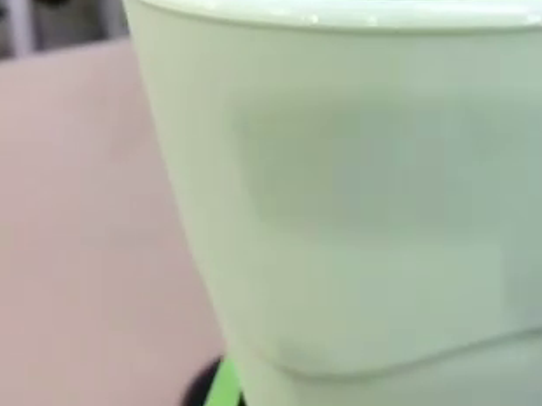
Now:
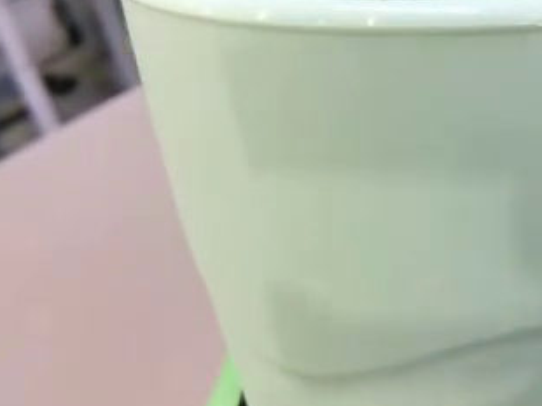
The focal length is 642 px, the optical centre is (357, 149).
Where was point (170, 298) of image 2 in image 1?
out of view
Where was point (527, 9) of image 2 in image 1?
on the gripper
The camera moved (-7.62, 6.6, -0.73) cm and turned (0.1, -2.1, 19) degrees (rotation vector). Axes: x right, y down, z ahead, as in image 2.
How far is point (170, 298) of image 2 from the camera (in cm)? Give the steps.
Same point in image 1: out of view, so can't triangulate
Depth by eye ≈ 44.3 cm
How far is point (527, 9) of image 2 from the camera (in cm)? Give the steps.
Same point in image 1: it moves with the camera, so can't triangulate
Depth by eye ≈ 5.6 cm
